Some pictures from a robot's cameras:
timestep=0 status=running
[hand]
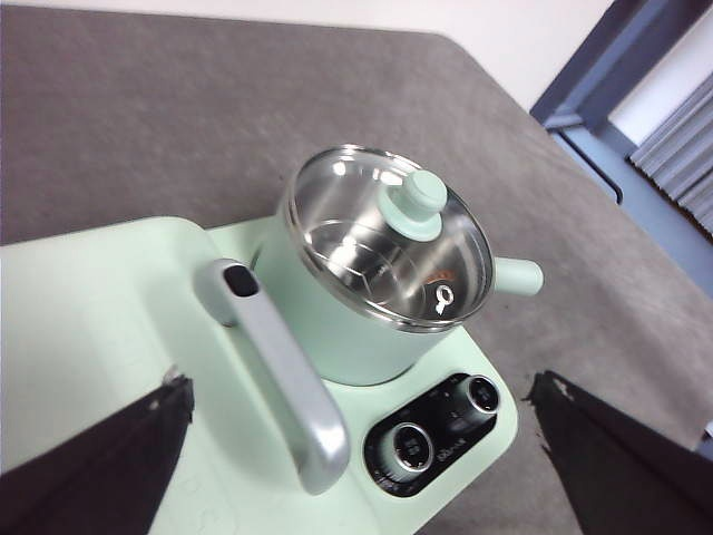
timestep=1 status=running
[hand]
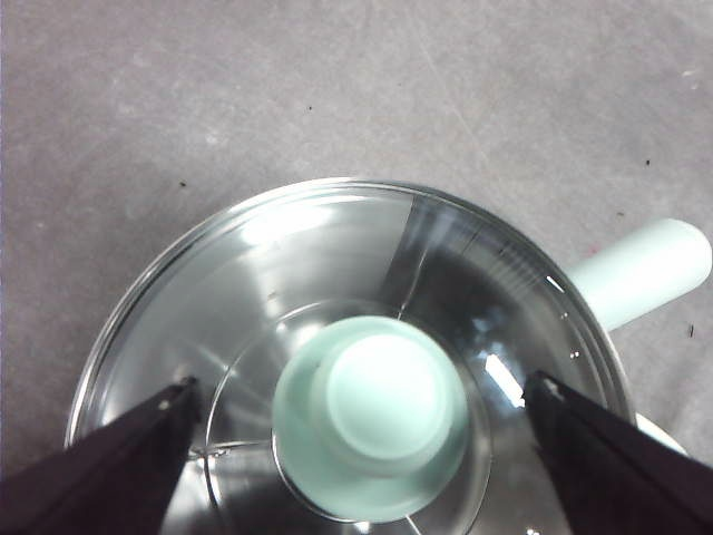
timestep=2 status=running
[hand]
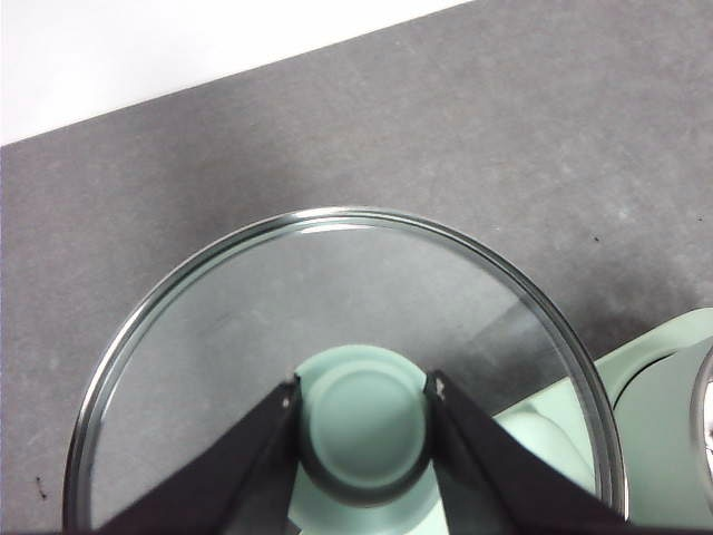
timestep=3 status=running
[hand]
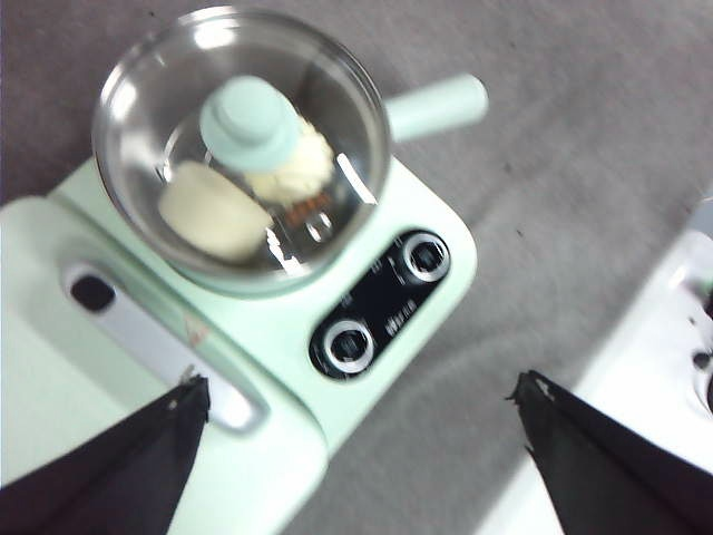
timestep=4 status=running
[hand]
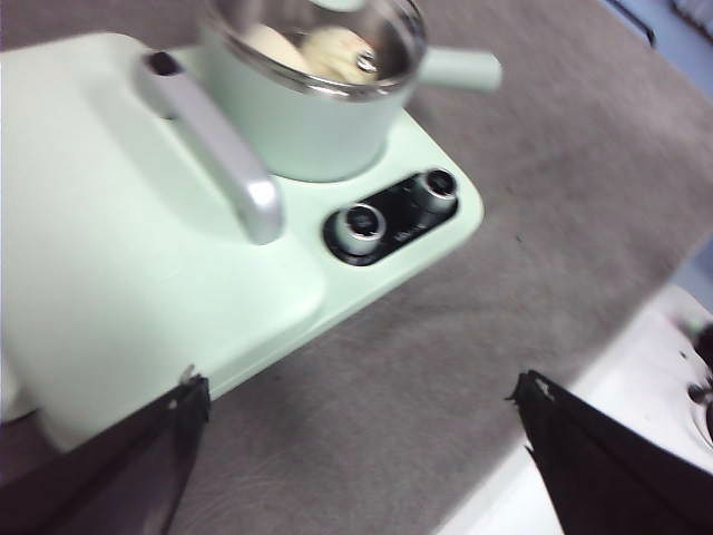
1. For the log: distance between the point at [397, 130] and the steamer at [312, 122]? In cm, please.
About 13.0 cm.
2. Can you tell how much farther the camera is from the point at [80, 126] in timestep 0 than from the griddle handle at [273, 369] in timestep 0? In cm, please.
About 20.0 cm.
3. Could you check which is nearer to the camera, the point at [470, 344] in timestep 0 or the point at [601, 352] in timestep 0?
The point at [470, 344] in timestep 0.
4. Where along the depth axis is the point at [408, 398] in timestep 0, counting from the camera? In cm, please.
About 37.7 cm.
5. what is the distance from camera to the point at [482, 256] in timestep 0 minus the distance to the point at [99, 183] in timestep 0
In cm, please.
About -7.3 cm.
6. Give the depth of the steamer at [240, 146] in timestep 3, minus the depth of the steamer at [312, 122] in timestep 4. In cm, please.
-8.1 cm.
